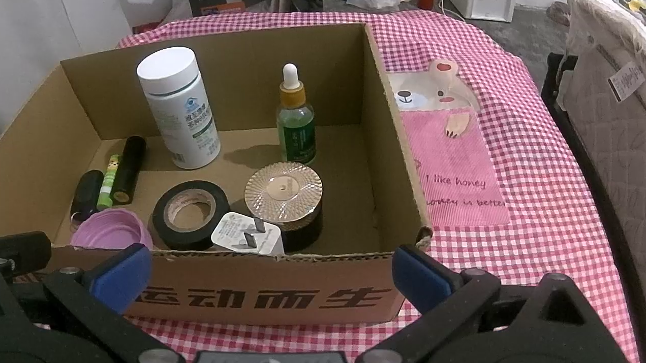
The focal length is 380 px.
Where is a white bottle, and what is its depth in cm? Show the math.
Position in the image: (179, 113)
Opposite edges: (154, 117), (208, 99)
Apparent size = √((208 − 154)² + (117 − 99)²) = 57 px
Actual size ≈ 5.2 cm
Depth = focal length × actual size ÷ apparent size = 380 × 5.2 ÷ 57 = 34.7 cm
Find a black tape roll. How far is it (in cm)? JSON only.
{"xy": [192, 215], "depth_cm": 31.9}
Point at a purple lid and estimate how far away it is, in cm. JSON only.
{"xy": [113, 230], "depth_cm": 31.3}
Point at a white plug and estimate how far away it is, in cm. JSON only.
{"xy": [248, 237], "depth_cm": 26.9}
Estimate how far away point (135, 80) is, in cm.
37.1
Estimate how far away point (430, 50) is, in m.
0.482
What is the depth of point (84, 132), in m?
0.395
